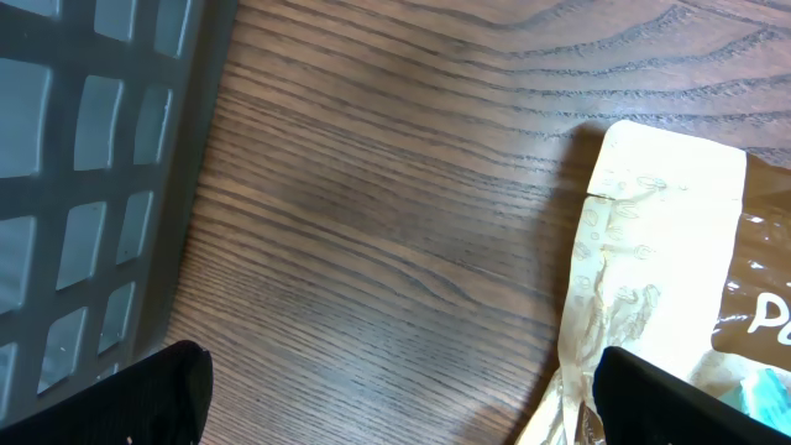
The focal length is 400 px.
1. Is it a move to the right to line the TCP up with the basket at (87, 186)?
no
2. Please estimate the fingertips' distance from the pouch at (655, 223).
0.095 m
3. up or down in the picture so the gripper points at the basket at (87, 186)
up
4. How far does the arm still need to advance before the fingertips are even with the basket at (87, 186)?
0.033 m
